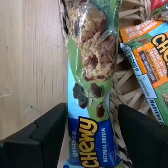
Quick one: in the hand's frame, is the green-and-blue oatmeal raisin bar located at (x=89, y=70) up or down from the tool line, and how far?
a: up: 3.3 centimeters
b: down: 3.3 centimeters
a
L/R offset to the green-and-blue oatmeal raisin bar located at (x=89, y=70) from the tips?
Left: 0.5 centimeters.
